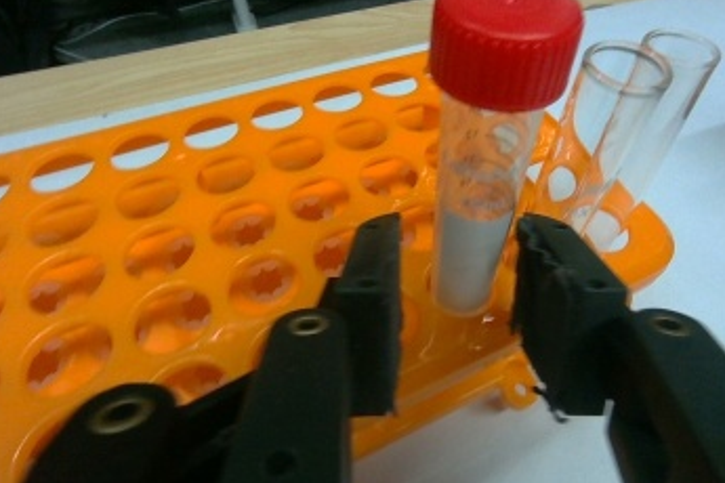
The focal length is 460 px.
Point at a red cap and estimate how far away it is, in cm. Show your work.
Pixel: (505, 32)
Endpoints: (431, 48), (574, 48)
Size in the image = 574 - 431 = 143 px
Actual size ~ 1.9 cm
Distance from the camera = focal length * actual size / size in the image = 460 * 1.9 / 143 = 6.1 cm
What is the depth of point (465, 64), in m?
0.060
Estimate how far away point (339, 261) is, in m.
0.125
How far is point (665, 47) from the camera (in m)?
0.094
